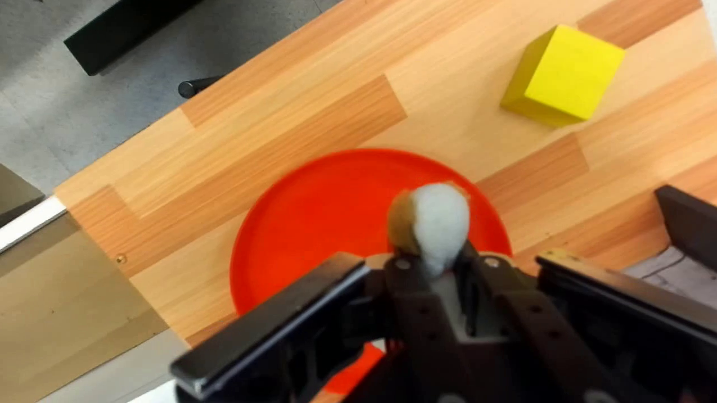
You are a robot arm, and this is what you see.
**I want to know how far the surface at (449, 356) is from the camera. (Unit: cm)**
roughly 8.1 cm

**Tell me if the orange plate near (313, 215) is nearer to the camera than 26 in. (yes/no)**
yes

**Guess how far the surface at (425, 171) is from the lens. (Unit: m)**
roughly 0.257 m

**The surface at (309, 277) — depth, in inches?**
roughly 4.6 in

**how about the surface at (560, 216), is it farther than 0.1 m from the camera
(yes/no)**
yes

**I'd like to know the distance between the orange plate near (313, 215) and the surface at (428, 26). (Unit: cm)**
roughly 13.5 cm

